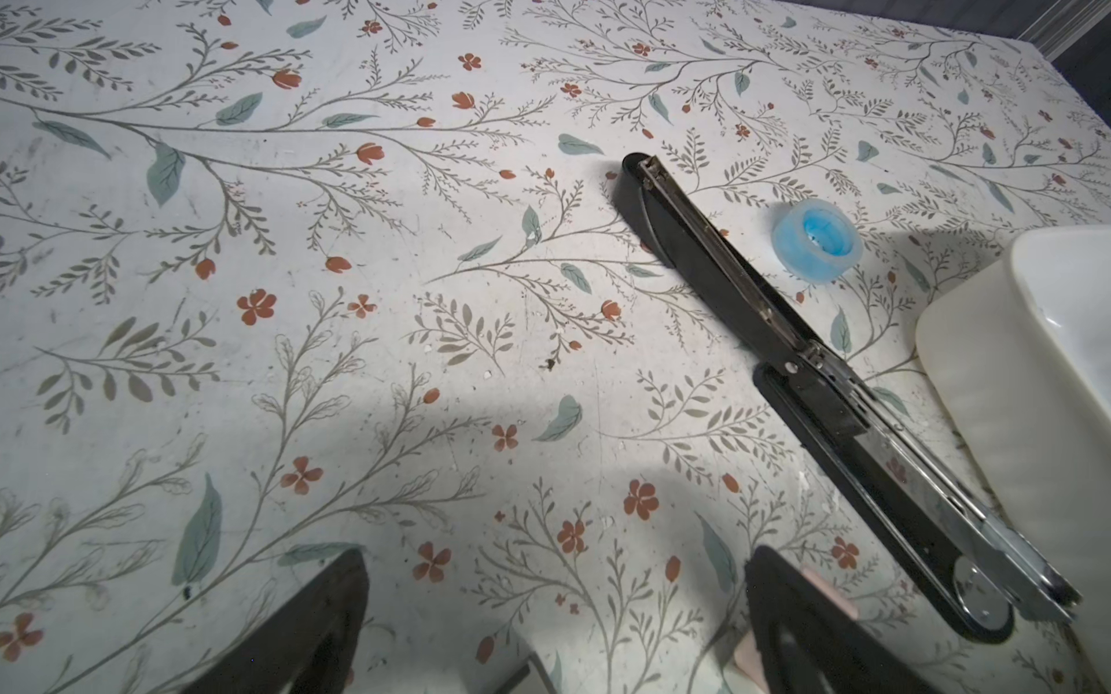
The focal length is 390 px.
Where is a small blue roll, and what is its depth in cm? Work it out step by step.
Position in the image: (816, 239)
Edge pixels: (789, 270), (845, 215)
Span in the image = sqrt((845 - 789)**2 + (270 - 215)**2) = 78 px
Physical span ~ 5.4 cm
Distance from the camera = focal length * physical span / span in the image = 390 * 5.4 / 78 = 27.0 cm
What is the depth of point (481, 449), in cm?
17.6
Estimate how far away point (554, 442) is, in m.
0.184
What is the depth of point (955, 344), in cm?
22.2
